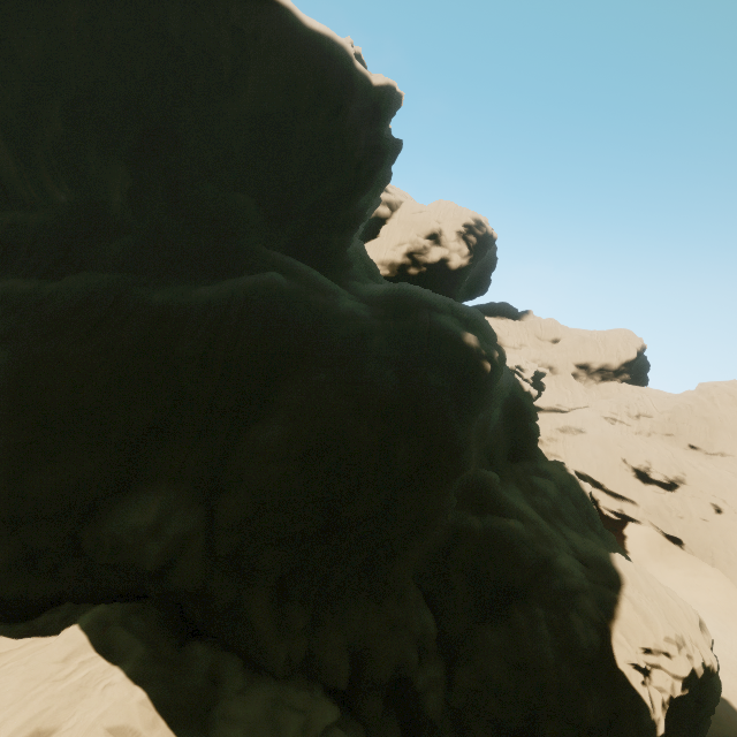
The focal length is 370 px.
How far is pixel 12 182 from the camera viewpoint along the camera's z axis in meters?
22.9

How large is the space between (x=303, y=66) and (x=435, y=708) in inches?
1646

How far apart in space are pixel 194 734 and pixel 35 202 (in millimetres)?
30155

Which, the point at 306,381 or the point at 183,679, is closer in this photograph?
the point at 183,679

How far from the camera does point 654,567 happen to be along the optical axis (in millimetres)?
46406

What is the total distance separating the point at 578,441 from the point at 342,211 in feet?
178

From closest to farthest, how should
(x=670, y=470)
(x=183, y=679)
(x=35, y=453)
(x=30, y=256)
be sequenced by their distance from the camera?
1. (x=183, y=679)
2. (x=35, y=453)
3. (x=30, y=256)
4. (x=670, y=470)

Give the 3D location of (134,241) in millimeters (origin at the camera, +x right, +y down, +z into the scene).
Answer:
(-14925, -8104, 23469)

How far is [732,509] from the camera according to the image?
45.9 metres

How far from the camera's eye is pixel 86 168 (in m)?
22.4

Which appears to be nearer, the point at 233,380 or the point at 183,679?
the point at 183,679

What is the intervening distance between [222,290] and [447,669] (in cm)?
2670

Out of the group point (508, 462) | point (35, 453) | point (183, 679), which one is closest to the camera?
point (183, 679)

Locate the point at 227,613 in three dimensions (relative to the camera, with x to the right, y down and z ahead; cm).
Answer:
(-687, 1191, 1794)

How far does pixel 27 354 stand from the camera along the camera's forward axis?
61.7 ft

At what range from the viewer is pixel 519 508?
2856 centimetres

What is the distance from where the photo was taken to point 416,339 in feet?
78.1

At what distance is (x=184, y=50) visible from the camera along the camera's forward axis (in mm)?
21812

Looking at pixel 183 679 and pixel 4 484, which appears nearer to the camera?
pixel 183 679

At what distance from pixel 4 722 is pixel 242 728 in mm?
7949

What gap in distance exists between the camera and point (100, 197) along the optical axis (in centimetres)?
2397

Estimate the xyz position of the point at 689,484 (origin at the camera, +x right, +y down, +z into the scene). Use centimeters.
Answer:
(4441, 1603, 5103)

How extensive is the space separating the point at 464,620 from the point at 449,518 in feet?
20.5
